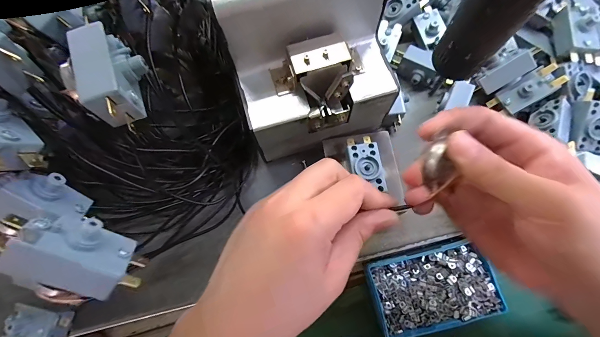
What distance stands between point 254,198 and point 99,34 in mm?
182

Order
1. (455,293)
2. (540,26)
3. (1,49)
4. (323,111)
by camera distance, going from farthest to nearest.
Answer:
(540,26) → (455,293) → (323,111) → (1,49)

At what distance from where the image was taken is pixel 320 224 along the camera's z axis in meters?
0.151

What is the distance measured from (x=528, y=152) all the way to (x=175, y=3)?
0.266 meters

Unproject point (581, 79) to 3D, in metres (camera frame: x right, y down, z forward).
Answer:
(0.275, -0.087, 0.285)

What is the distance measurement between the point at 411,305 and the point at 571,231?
180 mm

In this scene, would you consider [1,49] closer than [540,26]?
Yes

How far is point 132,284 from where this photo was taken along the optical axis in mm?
151

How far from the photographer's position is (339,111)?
24.2 cm

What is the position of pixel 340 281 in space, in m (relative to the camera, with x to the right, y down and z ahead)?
(0.024, 0.067, 0.172)

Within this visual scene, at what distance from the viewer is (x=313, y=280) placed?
0.156 metres

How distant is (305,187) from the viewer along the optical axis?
0.565ft

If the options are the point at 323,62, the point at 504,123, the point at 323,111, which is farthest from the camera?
the point at 323,111

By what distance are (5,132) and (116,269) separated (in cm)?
8.8

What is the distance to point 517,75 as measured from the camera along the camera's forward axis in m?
0.288

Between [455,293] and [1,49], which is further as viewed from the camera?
[455,293]

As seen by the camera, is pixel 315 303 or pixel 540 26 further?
pixel 540 26

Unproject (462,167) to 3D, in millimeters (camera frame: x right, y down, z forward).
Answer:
(88, -1, 159)

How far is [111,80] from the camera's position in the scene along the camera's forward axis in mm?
142

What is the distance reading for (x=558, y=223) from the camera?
14.0 cm

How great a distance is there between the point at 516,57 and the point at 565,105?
0.065 m

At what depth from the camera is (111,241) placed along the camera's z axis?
152 millimetres
